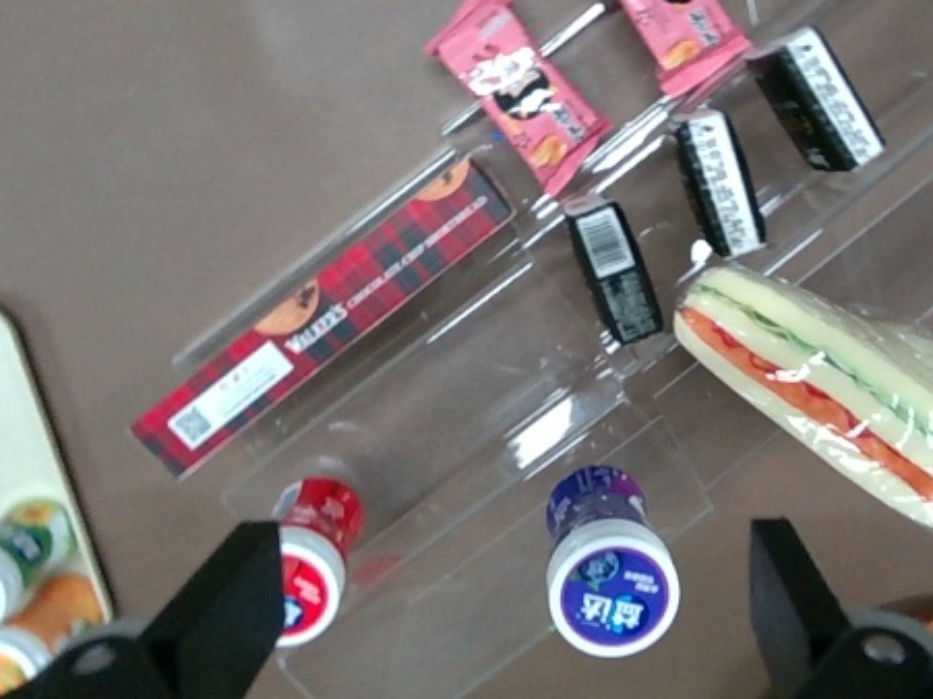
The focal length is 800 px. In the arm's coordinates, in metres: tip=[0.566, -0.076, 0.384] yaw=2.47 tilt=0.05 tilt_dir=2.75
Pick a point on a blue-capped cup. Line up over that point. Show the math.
Blue-capped cup: at (611, 575)
Where the gripper would land: (537, 267)
Error right in the image ~ 0.029 m
Error up in the image ~ -0.099 m
Image right, in the arm's axes = (cos(yaw), sin(yaw)) = (cos(2.47), sin(2.47)) = (-0.783, 0.622)
Image up, in the arm's axes = (-sin(yaw), cos(yaw)) = (-0.622, -0.783)
Move = error right * image right + error up * image up = 0.029 * (-0.783, 0.622) + (-0.099) * (-0.622, -0.783) = (0.039, 0.096) m
Goal = tip + move = (0.566, -0.076) + (0.039, 0.096) = (0.605, 0.020) m
Distance to move = sqrt(0.039**2 + 0.096**2) = 0.104 m
Lined up before moving (within 0.02 m)? 0.104 >= 0.02, so no
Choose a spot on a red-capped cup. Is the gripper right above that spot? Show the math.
Red-capped cup: at (313, 555)
Where the gripper would land: (537, 267)
Error right in the image ~ -0.111 m
Error up in the image ~ -0.116 m
Image right, in the arm's axes = (cos(yaw), sin(yaw)) = (cos(2.47), sin(2.47)) = (-0.783, 0.622)
Image up, in the arm's axes = (-sin(yaw), cos(yaw)) = (-0.622, -0.783)
Move = error right * image right + error up * image up = -0.111 * (-0.783, 0.622) + (-0.116) * (-0.622, -0.783) = (0.159, 0.022) m
Goal = tip + move = (0.566, -0.076) + (0.159, 0.022) = (0.725, -0.054) m
Distance to move = sqrt(0.159**2 + 0.022**2) = 0.161 m
Lined up (within 0.02 m)? 0.161 >= 0.02, so no
